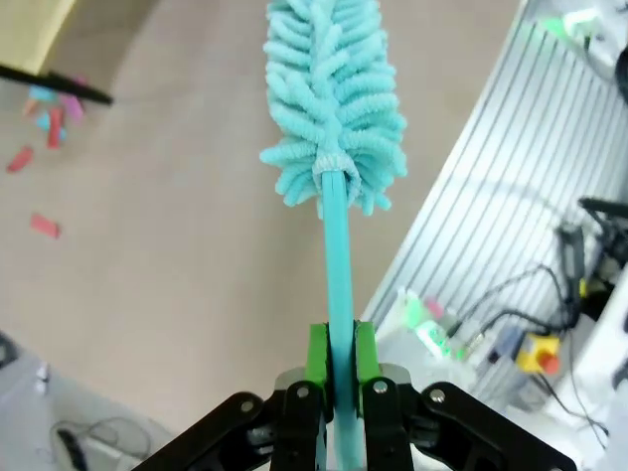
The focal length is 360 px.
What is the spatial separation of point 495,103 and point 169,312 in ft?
1.983

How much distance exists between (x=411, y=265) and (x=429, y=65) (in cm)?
32.6

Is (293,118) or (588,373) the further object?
(588,373)

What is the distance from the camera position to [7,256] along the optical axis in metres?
0.385

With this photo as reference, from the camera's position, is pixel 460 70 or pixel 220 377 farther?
pixel 220 377

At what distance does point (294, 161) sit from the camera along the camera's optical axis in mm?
147

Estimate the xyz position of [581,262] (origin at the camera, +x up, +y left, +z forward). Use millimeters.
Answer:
(-52, -532, 577)

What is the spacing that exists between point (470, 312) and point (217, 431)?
24.24 inches

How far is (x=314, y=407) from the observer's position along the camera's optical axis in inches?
3.78

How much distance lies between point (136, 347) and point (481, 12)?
2.097ft

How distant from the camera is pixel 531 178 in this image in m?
0.573

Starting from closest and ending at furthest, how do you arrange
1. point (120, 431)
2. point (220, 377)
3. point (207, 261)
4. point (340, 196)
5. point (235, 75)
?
point (340, 196) → point (235, 75) → point (207, 261) → point (220, 377) → point (120, 431)

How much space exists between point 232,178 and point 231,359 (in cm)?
23.0

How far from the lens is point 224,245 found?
41.0cm

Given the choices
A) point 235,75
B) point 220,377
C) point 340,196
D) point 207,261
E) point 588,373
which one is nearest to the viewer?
point 340,196

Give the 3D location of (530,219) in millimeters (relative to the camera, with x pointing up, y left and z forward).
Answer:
(32, -400, 587)

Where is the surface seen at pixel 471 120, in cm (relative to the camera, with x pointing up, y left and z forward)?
(19.3, -26.3, 54.6)

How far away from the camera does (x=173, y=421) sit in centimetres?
45.9

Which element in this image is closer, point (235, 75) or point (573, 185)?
point (235, 75)

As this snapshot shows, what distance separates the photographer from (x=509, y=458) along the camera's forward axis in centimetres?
6.8

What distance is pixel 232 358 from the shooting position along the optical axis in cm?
44.1

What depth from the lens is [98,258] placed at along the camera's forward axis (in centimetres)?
39.9

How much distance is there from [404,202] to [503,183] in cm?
27.7
